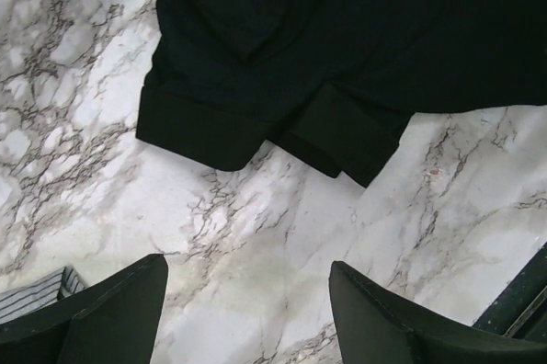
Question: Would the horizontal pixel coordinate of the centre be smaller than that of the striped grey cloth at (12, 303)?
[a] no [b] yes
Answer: [a]

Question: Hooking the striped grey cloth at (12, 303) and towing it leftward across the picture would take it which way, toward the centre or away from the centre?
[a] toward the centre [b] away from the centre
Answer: [b]

